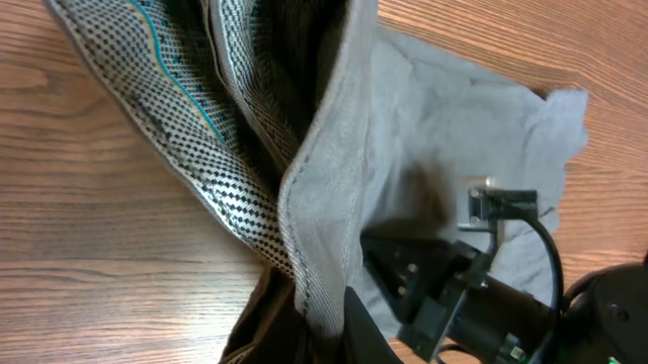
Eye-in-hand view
### What's farther from the viewpoint: the surface at [45, 65] or the surface at [39, 328]? Answer in a sentence.
When the surface at [45, 65] and the surface at [39, 328] are compared by camera distance, the farther is the surface at [39, 328].

### Tell me how far it is between the surface at [633, 291] and the surface at [609, 210]. Answer in a sentence.
The estimated distance from the surface at [609, 210] to the surface at [633, 291] is 41.0 centimetres.

### Depth check: which is nearer the camera, the surface at [451, 82] or the surface at [633, 291]? Answer in a sentence.
Looking at the surface at [451, 82] and the surface at [633, 291], what sits nearer the lens is the surface at [633, 291].

### Along the viewing direction, how far away is the surface at [470, 274]? Answer in a sentence.
The surface at [470, 274] appears at a camera distance of 22.6 centimetres.

### Compute the norm of the vector from the surface at [45, 65] to the surface at [451, 82]. Answer in a sentence.
Measured in 3D, the distance from the surface at [45, 65] to the surface at [451, 82] is 30.4 centimetres.

### Quick one: depth of the surface at [609, 210]? Answer in a sentence.
The surface at [609, 210] appears at a camera distance of 47.1 centimetres.

